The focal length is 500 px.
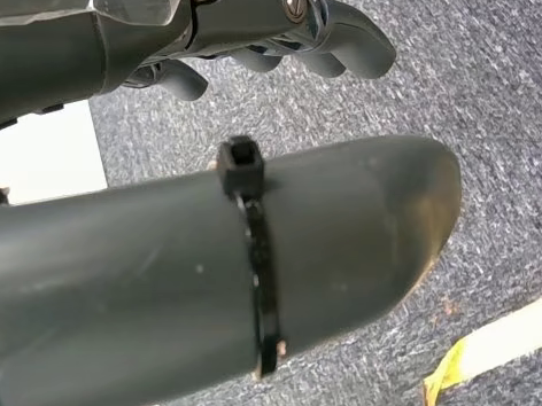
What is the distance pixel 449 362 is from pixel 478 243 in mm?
150

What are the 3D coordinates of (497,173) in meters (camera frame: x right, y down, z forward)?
(0.260, -0.034, 0.572)

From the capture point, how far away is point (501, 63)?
57.4 centimetres

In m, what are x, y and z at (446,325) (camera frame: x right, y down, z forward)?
(0.213, 0.149, 0.610)

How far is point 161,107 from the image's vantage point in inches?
44.15

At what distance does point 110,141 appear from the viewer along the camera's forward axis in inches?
51.21

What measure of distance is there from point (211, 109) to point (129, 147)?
0.344 meters

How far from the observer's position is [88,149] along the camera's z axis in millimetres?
1320

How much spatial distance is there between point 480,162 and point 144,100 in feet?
2.746

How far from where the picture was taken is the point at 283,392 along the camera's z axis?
0.802 m

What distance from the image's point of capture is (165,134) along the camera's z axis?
1.103m

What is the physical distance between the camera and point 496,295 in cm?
56.7

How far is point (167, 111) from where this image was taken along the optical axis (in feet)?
3.620

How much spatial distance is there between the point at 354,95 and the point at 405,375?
15.49 inches

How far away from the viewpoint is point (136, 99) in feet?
3.983

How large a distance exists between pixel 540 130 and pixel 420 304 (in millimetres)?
251

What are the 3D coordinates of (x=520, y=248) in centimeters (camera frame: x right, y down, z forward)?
(27.5, 5.0, 55.0)

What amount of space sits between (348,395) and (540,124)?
0.437 metres
